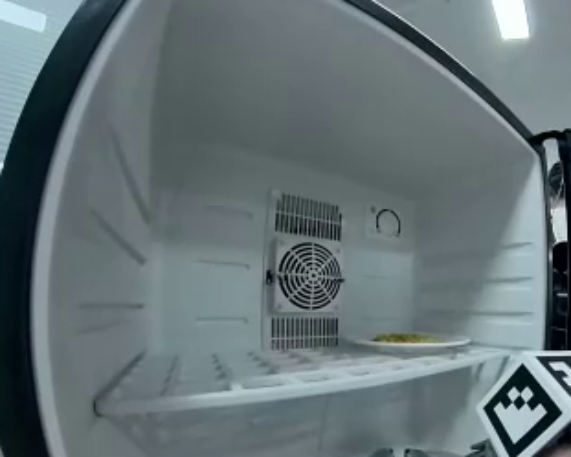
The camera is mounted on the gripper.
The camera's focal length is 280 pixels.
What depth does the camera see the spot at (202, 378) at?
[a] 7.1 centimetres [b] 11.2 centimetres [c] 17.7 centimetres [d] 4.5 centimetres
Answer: c
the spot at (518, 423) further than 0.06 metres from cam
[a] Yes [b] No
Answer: a
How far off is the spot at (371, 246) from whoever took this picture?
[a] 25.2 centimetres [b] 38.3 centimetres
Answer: b
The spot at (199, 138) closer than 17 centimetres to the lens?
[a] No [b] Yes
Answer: a
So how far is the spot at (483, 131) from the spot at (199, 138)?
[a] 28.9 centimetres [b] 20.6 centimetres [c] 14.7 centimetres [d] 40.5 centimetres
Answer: a
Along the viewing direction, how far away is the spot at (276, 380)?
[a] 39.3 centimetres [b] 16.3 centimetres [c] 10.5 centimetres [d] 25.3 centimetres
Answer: b
